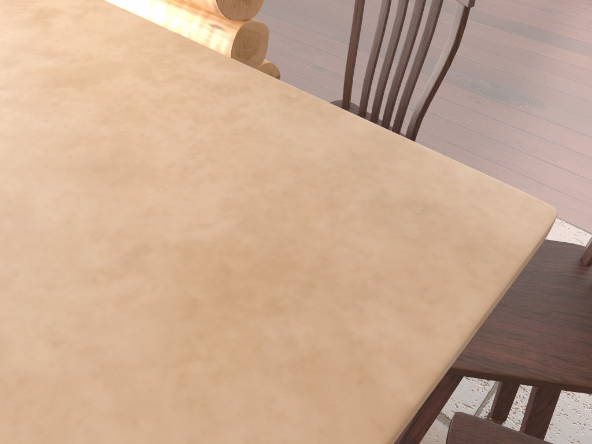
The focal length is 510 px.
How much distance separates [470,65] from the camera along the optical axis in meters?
3.56

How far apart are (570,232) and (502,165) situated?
53 centimetres

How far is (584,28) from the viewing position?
3941mm

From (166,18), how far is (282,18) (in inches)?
44.1

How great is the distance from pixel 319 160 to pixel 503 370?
1.86 ft

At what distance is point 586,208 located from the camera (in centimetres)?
255

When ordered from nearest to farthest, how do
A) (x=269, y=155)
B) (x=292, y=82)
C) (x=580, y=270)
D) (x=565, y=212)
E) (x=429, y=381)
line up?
(x=429, y=381), (x=269, y=155), (x=580, y=270), (x=565, y=212), (x=292, y=82)

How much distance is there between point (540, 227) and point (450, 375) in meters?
0.57

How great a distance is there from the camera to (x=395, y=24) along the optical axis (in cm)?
144

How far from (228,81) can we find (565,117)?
2753mm

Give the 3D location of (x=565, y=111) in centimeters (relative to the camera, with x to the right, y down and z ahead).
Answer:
(165, -68, 315)

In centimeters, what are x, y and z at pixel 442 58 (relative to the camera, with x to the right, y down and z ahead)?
(38, -43, 133)

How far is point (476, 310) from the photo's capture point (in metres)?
0.63

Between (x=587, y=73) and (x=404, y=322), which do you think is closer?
(x=404, y=322)

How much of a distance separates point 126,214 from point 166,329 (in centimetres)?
22

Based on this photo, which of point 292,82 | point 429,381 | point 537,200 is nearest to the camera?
point 429,381

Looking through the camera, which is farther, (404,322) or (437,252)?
(437,252)

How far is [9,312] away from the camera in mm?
635

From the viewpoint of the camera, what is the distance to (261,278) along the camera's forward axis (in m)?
0.67

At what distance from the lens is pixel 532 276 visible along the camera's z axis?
3.84ft

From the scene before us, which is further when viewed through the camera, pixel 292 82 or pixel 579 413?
pixel 292 82

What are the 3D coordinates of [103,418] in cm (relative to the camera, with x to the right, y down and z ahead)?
(-20, 21, 54)

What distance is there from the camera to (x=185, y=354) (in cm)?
59
